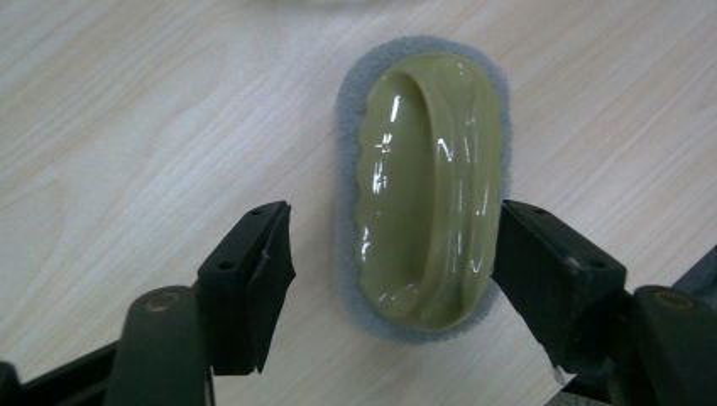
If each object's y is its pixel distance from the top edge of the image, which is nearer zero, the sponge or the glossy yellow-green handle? The glossy yellow-green handle
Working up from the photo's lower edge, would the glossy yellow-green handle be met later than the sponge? Yes
